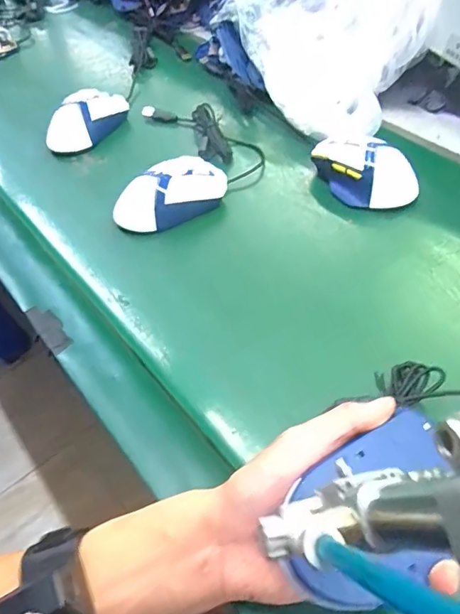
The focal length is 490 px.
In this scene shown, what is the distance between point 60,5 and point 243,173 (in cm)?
79.8

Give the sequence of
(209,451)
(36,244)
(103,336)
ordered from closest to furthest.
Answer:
(209,451) → (103,336) → (36,244)

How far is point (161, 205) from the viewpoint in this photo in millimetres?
507

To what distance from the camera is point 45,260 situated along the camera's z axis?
49.0cm

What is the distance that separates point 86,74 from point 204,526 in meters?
0.783

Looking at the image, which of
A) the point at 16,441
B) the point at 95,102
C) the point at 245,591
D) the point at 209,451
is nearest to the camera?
the point at 245,591

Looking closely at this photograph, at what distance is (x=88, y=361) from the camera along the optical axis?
0.410 m

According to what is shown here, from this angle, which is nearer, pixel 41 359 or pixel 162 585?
pixel 162 585

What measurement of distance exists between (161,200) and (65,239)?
240 millimetres

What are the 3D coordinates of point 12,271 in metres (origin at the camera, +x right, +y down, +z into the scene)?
(-0.221, -0.036, 0.494)

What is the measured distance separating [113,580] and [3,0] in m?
1.236

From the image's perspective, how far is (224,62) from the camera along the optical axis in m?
0.751

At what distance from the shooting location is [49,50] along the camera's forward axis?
94.3 centimetres

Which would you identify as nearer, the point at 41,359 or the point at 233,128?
the point at 233,128

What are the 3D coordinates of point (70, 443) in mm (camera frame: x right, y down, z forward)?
(-403, 344, 1229)

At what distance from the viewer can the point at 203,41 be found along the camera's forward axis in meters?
0.831

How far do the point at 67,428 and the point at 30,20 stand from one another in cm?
93.7

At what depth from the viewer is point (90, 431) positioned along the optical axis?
4.060 feet

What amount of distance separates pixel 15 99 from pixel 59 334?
2.246 ft

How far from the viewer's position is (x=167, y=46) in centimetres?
82.4

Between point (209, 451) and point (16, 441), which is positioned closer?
point (209, 451)

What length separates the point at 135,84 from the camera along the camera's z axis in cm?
75.7

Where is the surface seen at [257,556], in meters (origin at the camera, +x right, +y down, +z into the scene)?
(0.015, 0.134, 0.262)
